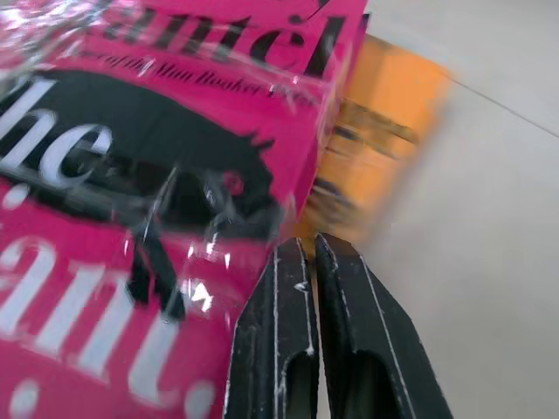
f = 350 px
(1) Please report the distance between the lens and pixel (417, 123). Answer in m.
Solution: around 0.162 metres
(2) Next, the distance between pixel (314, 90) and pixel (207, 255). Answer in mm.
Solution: around 73 millimetres
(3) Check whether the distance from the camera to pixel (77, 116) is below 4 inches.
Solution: no
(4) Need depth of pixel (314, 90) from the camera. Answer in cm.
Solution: around 12.8 centimetres
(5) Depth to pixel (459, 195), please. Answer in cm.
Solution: around 16.6 centimetres
